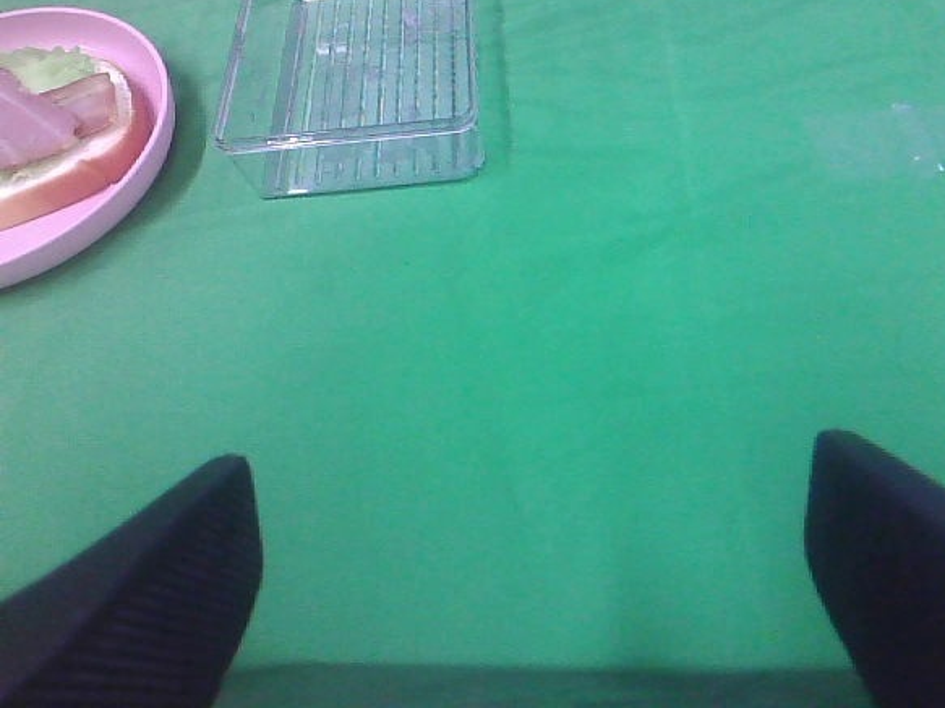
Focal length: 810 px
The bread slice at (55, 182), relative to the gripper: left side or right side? left
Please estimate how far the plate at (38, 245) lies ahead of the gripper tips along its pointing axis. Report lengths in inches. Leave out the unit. 11.1
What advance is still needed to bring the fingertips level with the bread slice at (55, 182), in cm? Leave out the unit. 33.0
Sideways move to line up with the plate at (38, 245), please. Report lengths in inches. left by 9.0
